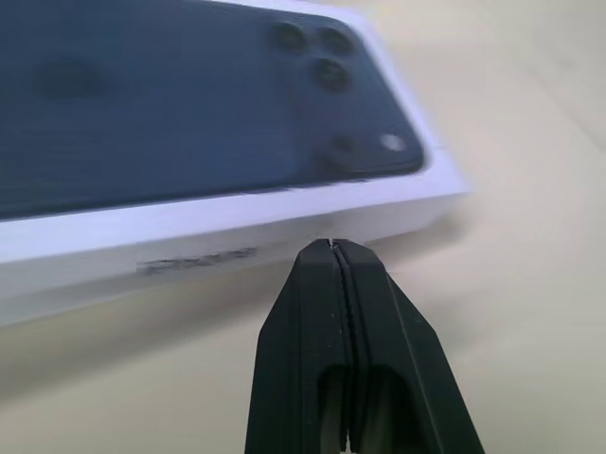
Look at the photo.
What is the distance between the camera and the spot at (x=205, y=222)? roughly 8.3 cm
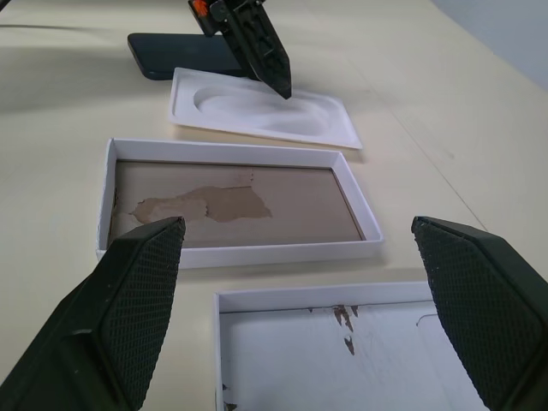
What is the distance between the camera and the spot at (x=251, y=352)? roughly 17.1 cm
